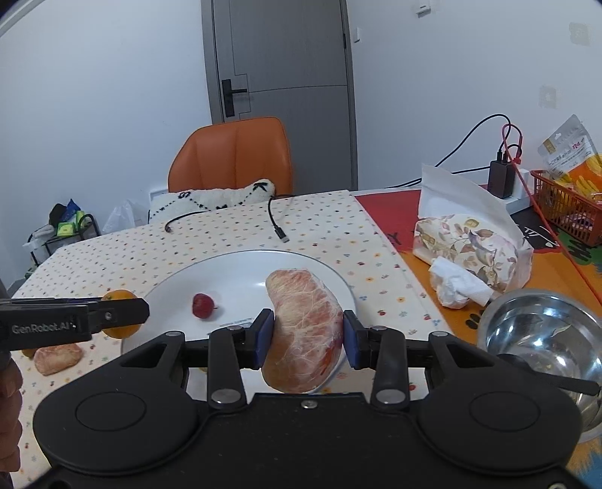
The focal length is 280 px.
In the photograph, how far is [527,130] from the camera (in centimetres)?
51.3

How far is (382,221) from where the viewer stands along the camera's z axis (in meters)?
0.449

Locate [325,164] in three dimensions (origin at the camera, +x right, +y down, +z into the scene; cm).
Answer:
(10.5, -55.3, 179.8)

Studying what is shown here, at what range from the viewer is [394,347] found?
0.265 feet

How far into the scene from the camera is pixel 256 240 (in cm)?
41.9

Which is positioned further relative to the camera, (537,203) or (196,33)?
(196,33)

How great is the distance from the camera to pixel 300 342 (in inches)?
4.79

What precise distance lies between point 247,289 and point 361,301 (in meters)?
0.122

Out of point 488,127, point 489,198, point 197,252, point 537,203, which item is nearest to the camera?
point 489,198

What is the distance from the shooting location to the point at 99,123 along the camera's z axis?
1.312m

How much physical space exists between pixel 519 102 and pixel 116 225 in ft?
6.403

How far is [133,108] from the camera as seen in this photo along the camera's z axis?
1.343 meters

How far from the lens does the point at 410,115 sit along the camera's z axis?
1066 millimetres

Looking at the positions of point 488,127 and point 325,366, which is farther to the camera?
point 488,127

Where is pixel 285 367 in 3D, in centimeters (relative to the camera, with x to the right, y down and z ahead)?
(-1.1, 5.3, 11.6)

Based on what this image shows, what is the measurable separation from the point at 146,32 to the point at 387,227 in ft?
6.090

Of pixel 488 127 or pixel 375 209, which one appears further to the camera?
pixel 488 127

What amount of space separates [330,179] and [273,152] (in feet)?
3.483

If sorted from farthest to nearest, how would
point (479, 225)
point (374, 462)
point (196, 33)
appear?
point (196, 33) → point (479, 225) → point (374, 462)

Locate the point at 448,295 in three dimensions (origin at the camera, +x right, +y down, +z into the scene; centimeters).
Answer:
(13.6, 4.7, 24.8)

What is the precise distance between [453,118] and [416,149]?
29.2cm

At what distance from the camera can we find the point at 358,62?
1.403 m
